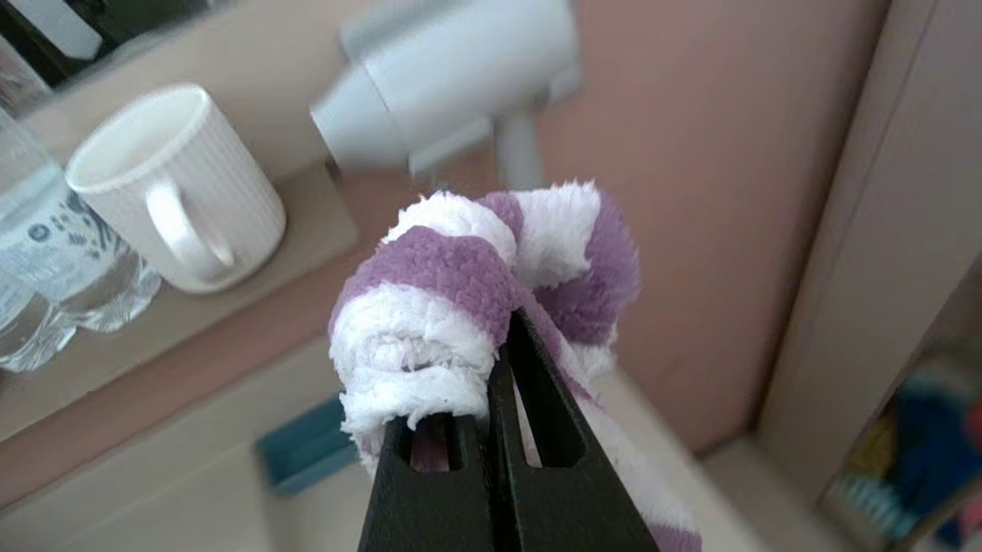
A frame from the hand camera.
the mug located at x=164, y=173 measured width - 11.7 cm
